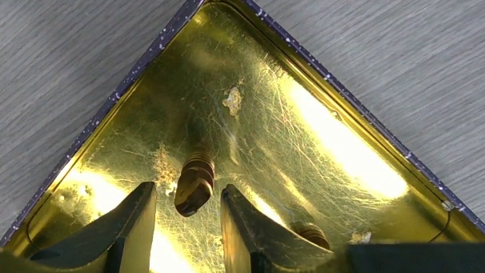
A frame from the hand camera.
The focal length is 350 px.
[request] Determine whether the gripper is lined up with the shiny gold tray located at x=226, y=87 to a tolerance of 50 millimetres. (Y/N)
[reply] Y
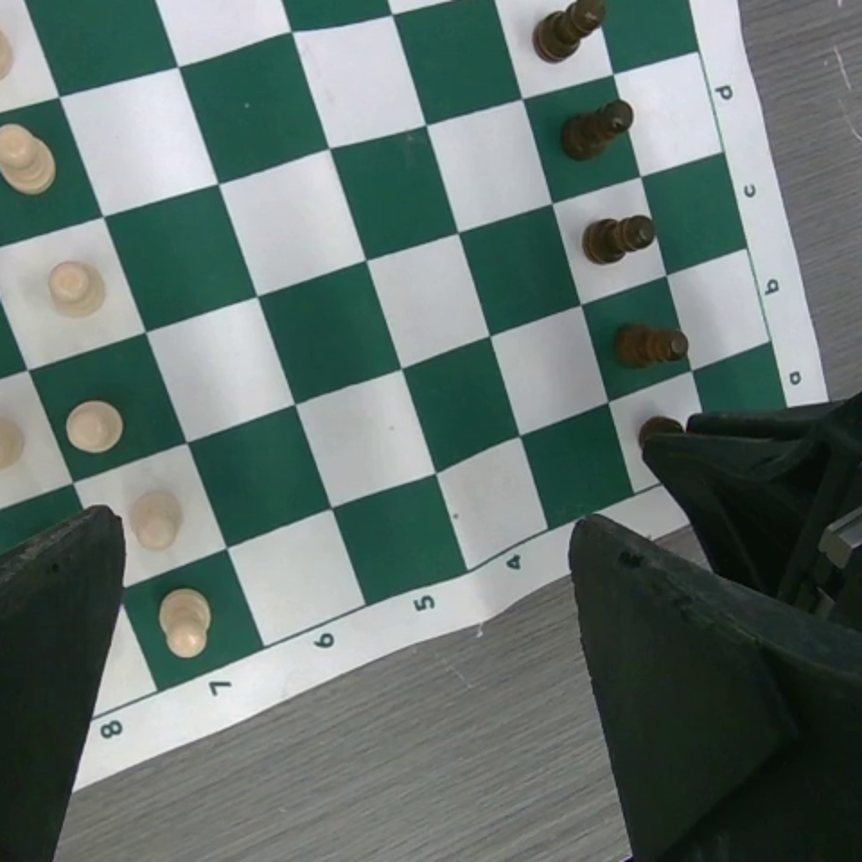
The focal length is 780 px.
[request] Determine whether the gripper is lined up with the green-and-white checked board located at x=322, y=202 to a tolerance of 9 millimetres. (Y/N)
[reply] N
